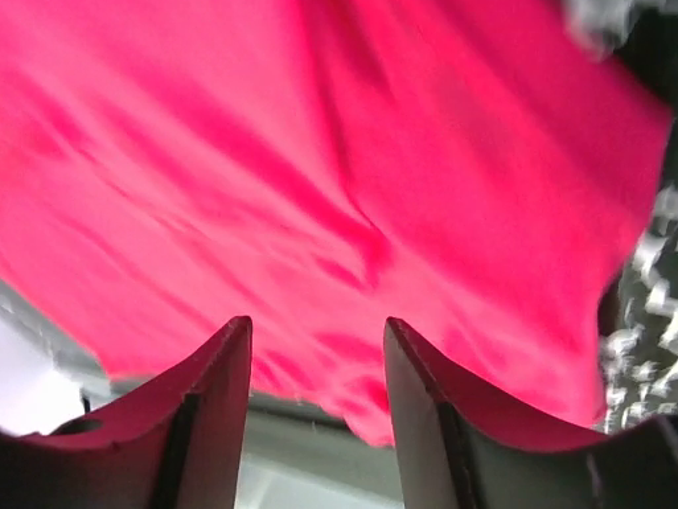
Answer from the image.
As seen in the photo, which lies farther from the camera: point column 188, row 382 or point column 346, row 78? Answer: point column 346, row 78
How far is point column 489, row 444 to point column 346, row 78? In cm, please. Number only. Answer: 12.6
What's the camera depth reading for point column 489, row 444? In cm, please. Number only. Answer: 6.1
